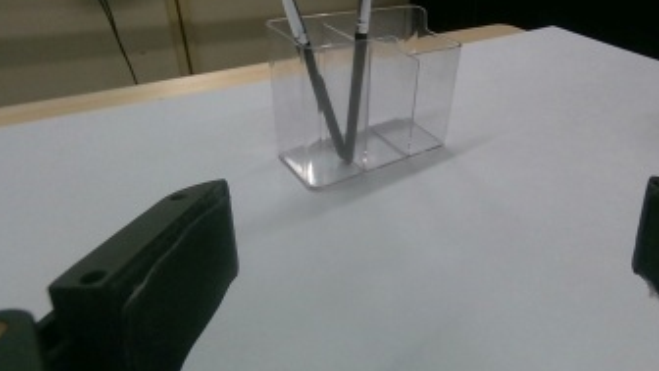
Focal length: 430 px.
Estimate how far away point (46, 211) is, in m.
0.256
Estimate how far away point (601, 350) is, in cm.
20.6
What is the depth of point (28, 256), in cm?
22.6
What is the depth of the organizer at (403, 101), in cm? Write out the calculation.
Real size ≈ 13.4 cm
Opposite edges: (273, 105), (454, 87)
Size in pixels = √((454 − 273)² + (105 − 87)²) = 182 px
Distance = focal length × real size / size in pixels = 430 × 13.4 / 182 = 31.7 cm
